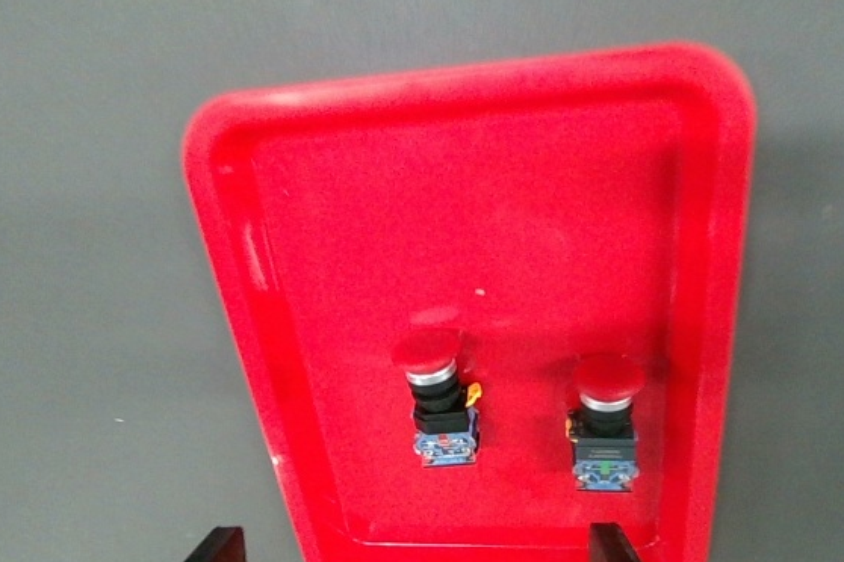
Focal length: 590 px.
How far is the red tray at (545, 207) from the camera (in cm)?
31.7
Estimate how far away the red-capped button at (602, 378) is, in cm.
31.6
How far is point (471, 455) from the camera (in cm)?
34.5
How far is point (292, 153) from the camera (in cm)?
30.6
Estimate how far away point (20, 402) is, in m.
0.409
